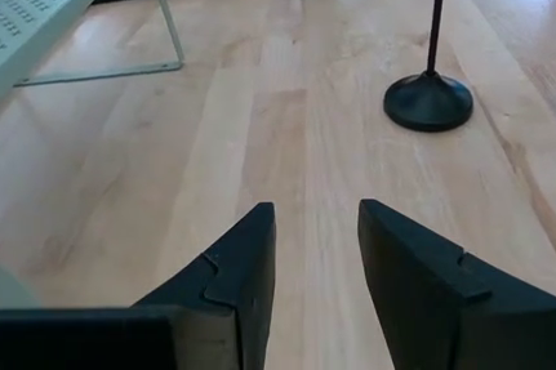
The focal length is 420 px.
How far forward along the approach axis does the black holder near 427,103 sit relative to the gripper's fingertips? Use a full sentence. The axial distance from the jaws to the black holder near 427,103 is 8.6 inches.
Can you see if the black holder near 427,103 is left of the fingertips? (Y/N) N.
